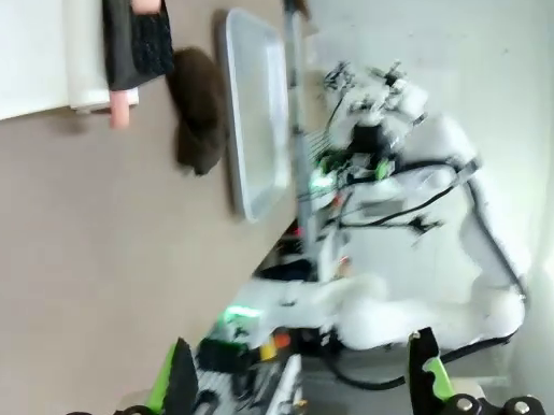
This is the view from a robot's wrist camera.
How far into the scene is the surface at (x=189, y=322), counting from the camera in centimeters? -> 50.5 centimetres
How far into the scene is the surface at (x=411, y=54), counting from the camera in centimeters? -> 320.7 centimetres
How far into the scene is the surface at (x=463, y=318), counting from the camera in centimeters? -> 77.2 centimetres
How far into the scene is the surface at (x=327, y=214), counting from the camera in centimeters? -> 230.8 centimetres
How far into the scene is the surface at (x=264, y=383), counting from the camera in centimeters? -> 113.1 centimetres
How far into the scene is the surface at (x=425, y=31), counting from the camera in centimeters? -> 310.8 centimetres
